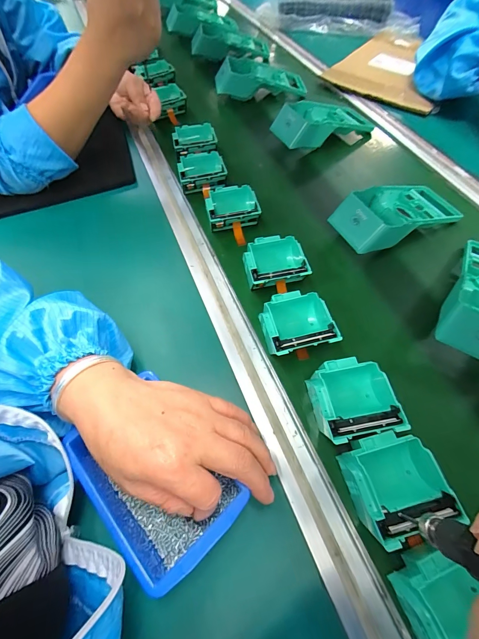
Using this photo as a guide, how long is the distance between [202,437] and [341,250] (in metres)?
0.328

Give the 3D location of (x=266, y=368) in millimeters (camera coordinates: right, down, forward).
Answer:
(31, 55, 344)

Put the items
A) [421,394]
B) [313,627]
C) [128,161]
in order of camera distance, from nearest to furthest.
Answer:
1. [313,627]
2. [421,394]
3. [128,161]

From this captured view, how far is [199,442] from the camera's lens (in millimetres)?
226

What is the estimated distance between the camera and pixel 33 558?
0.628ft

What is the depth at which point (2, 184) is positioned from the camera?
1.560 ft

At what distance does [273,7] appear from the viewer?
845mm

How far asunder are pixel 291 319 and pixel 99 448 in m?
0.236

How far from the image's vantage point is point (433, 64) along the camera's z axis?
0.615 metres

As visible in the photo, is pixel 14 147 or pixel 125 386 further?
pixel 14 147

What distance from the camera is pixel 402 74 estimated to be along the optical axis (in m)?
0.698

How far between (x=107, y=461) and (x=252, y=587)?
0.531ft

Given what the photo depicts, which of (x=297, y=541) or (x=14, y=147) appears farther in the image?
(x=14, y=147)

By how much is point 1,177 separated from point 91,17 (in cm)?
25.5

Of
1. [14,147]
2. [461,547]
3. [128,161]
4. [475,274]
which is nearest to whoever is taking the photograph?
[461,547]

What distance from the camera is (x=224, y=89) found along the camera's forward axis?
65.4 centimetres

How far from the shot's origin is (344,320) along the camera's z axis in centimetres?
38.5

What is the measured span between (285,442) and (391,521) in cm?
10.4

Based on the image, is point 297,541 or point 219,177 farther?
point 219,177

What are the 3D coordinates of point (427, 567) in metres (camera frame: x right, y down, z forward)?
(0.143, 0.189, 0.232)

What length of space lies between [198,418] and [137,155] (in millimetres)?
492

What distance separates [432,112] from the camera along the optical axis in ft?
1.959

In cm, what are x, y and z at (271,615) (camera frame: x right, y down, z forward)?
(2.5, 23.4, 24.2)
